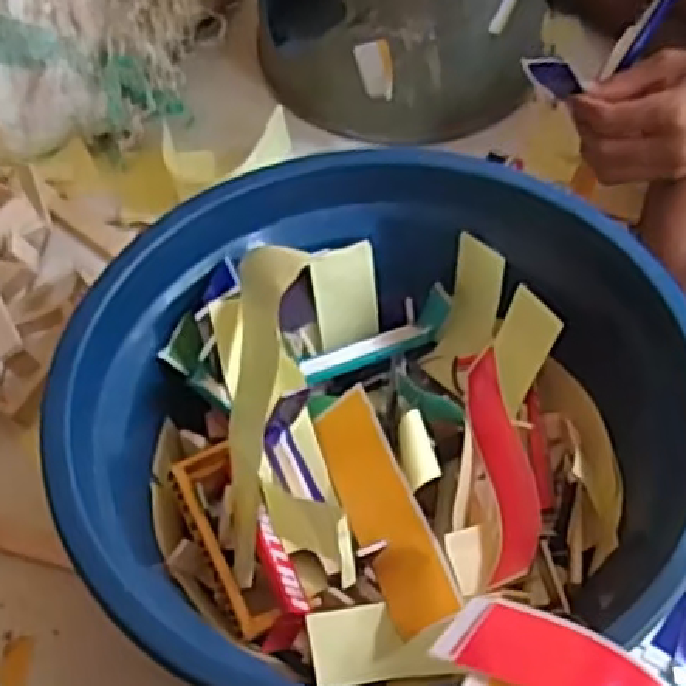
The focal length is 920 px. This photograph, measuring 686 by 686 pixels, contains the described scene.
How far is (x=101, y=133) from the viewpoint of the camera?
2.628 ft

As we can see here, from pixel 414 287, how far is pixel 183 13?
1.102 feet

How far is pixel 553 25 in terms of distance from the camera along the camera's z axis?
915 mm

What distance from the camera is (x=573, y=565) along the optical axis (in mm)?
556

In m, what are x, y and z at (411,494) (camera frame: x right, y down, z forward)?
(0.040, 0.088, 0.519)

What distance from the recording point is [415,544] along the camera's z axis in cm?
51.2

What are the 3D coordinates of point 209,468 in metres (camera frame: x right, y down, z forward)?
(-0.080, 0.079, 0.568)

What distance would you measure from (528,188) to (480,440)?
0.511 feet

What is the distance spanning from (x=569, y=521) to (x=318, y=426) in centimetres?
17.0

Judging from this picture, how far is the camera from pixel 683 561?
0.44m

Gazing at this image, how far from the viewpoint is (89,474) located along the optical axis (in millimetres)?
500

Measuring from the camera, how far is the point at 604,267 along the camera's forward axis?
0.56 m

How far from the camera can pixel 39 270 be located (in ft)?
2.46

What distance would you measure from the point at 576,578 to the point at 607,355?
0.14 metres

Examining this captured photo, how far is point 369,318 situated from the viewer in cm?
66.1

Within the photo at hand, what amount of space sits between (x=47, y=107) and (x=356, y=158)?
313 millimetres

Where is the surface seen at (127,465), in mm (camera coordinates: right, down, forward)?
(-122, 73, 537)

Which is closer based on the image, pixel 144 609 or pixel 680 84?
pixel 144 609

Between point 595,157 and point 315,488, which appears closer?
point 315,488

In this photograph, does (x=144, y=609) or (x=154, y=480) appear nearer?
(x=144, y=609)

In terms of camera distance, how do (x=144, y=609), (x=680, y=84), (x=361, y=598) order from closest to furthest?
(x=144, y=609) → (x=361, y=598) → (x=680, y=84)

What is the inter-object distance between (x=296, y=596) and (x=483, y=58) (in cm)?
46.6

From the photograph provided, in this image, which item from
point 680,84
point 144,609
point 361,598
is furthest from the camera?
point 680,84
